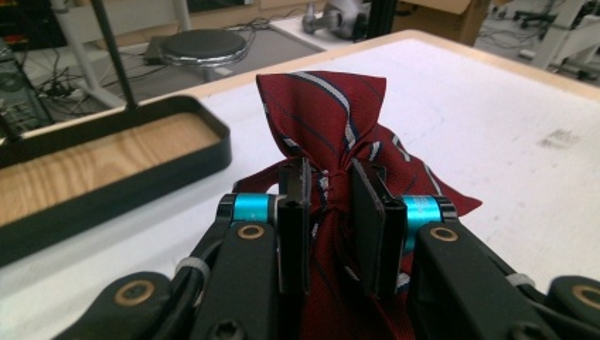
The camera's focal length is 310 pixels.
Identify the one closer to the camera: the surface at (x=72, y=67) or the surface at (x=539, y=133). Tell me briefly. The surface at (x=539, y=133) is in front.
how far the surface at (x=207, y=33) from the surface at (x=494, y=41)
Answer in cm. Tell me briefly. Around 244.3 cm, point to point.
depth from camera for the surface at (x=157, y=121)
Answer in cm. Tell me briefly. Around 30.1 cm.
Can you tell me which is farther away, the surface at (x=580, y=36) or the surface at (x=554, y=255)? Tell me briefly. The surface at (x=580, y=36).
Let me know the depth of the surface at (x=494, y=41). Answer in cm. Tell me briefly. The camera is 253.0 cm from the surface at (x=494, y=41).
What's the z-distance of the surface at (x=207, y=33) from the camera? Answer in cm. Tell me briefly. Somewhere near 119.6 cm.
How far is the surface at (x=580, y=36) located from the surface at (x=157, y=121)? Answer in cm. Tell me briefly. Straight line: 218.6 cm.
